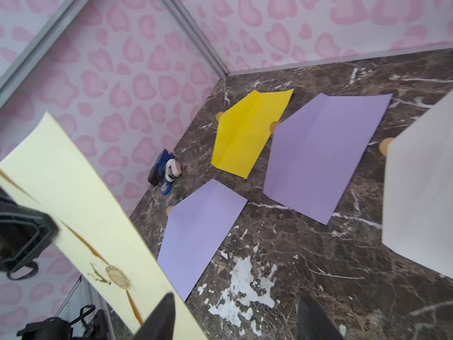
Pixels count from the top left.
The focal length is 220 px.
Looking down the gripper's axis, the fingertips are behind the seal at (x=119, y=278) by 5.2 cm.
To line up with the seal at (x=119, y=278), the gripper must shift left.
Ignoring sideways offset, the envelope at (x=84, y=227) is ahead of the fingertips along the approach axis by 5.8 cm.
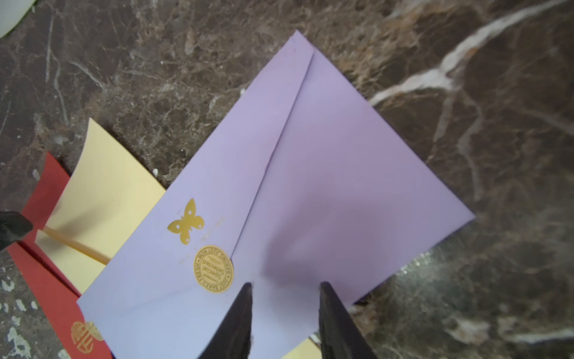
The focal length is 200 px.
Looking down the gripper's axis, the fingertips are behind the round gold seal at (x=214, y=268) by 2.2 cm.
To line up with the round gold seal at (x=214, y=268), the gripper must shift left.
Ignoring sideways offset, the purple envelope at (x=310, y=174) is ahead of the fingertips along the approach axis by 2.8 cm.
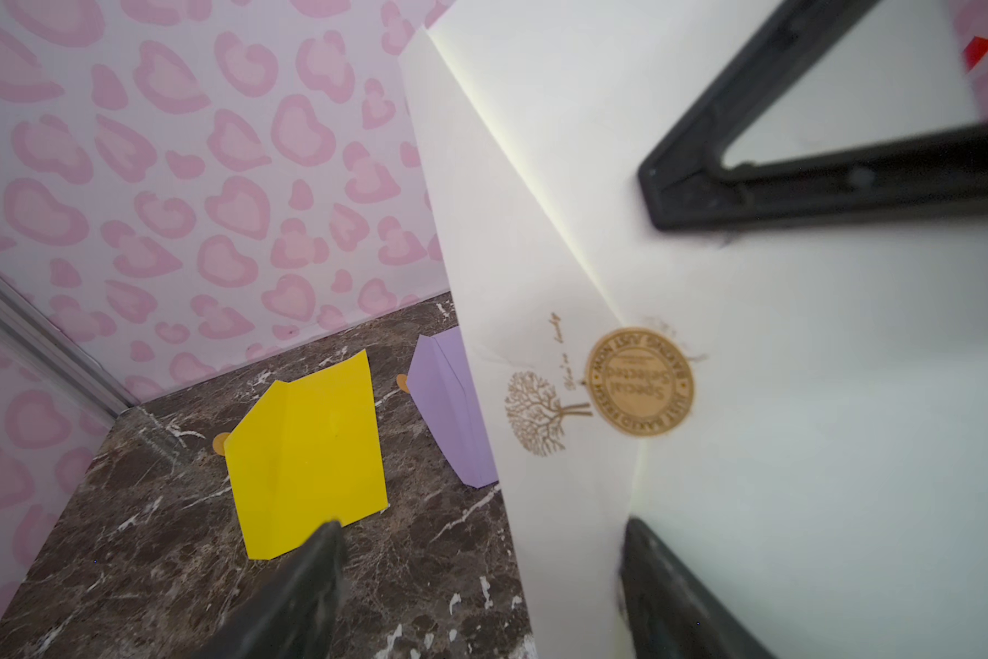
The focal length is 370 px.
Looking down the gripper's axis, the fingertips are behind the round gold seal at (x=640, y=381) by 0.8 cm.
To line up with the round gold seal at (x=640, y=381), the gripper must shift right.
